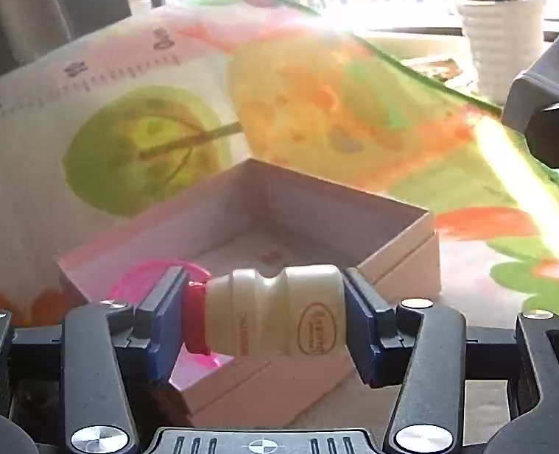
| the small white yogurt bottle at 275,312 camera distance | 13.1 centimeters |
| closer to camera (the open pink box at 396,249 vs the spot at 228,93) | The open pink box at 396,249 |
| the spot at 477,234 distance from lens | 46.7 centimeters |
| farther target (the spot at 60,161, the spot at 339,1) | The spot at 339,1 |
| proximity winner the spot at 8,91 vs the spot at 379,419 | The spot at 379,419 |
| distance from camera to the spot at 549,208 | 49.4 centimeters |
